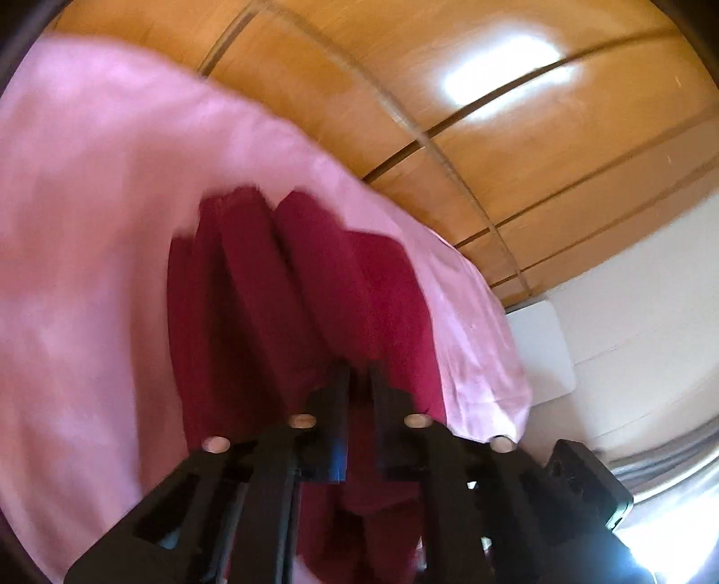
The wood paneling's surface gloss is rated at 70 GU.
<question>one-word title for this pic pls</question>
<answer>Fabric</answer>
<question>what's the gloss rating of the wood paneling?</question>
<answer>70 GU</answer>
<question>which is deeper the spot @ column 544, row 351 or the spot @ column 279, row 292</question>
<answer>The spot @ column 544, row 351 is farther.</answer>
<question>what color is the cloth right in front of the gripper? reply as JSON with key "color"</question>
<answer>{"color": "dark red"}</answer>
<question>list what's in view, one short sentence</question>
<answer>A black gripper, a crumpled piece of fabric, a pink sheet, shiny wood paneling and a pale wall.</answer>
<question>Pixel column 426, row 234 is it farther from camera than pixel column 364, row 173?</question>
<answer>yes</answer>
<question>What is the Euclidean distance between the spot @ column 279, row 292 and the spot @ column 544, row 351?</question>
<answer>Roughly 1.373 m in a straight line.</answer>
